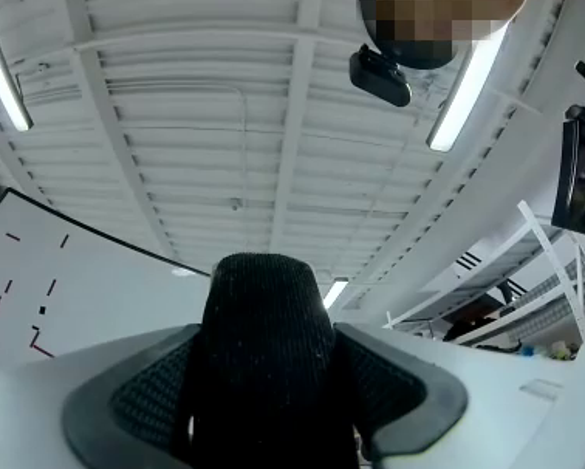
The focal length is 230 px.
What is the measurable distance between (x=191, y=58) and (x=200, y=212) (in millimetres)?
1700

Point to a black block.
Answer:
[268, 395]

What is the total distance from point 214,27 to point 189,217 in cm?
208.7

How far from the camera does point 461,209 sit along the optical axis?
2.42 meters

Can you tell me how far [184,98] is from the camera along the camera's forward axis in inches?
57.75

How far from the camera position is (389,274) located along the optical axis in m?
3.94

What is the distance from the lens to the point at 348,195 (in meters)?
2.44

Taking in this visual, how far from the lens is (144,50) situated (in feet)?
3.69

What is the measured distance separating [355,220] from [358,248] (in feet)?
2.21

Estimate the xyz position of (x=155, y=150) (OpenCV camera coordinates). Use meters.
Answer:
(-1.247, -0.761, 1.831)

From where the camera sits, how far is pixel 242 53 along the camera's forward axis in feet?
4.12

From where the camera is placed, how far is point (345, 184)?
230.9cm

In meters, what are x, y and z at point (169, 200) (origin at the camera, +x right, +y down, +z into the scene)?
(-1.382, -0.374, 2.384)

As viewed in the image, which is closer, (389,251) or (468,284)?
(468,284)

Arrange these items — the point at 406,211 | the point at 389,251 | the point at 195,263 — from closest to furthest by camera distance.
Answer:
the point at 406,211 < the point at 389,251 < the point at 195,263

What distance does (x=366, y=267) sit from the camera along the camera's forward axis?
3776 millimetres

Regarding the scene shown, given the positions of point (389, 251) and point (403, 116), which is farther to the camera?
point (389, 251)

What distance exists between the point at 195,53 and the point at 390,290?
4167 millimetres
